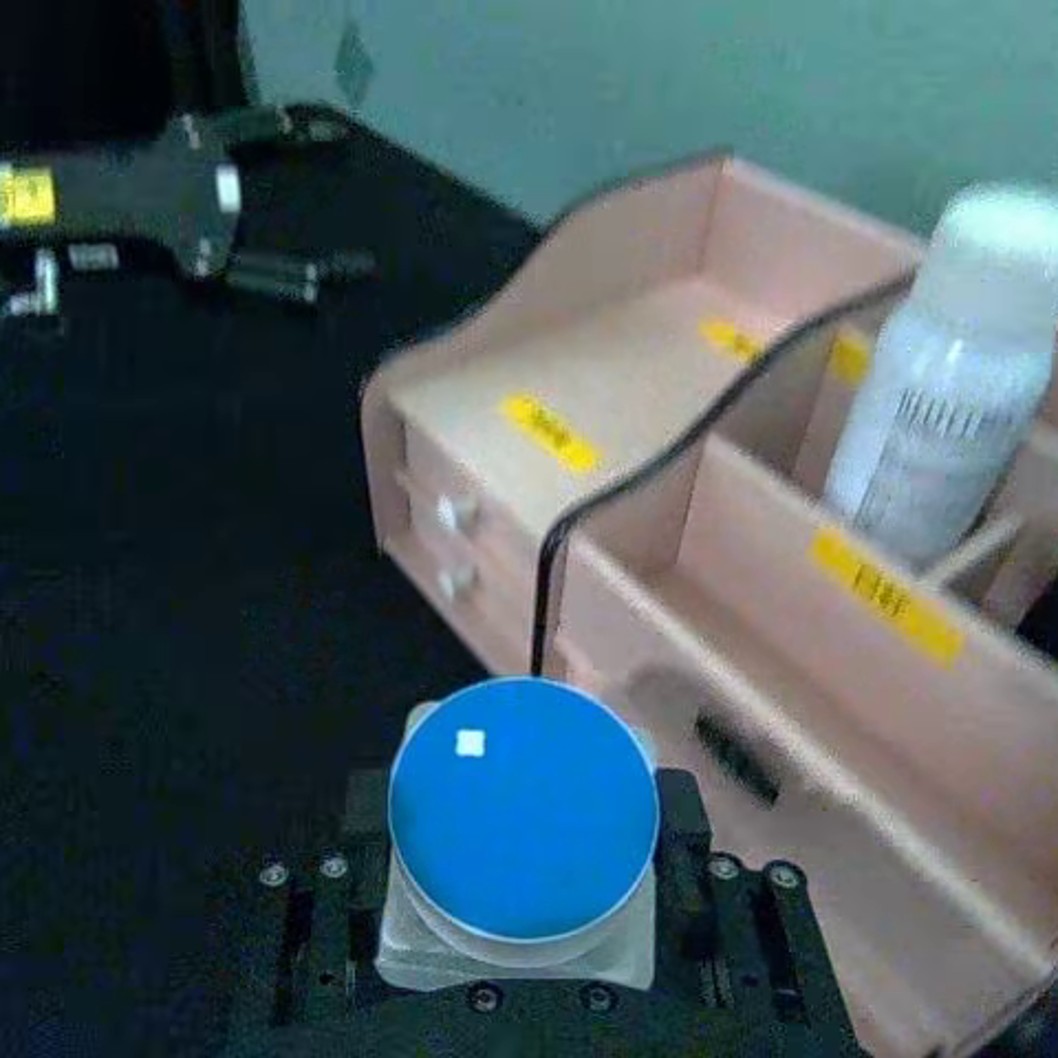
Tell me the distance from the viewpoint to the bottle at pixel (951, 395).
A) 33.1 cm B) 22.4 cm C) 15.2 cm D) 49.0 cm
B) 22.4 cm
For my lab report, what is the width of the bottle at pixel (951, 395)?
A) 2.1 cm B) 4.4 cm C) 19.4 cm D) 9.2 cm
B) 4.4 cm
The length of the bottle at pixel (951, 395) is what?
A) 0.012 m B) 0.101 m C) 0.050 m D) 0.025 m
B) 0.101 m
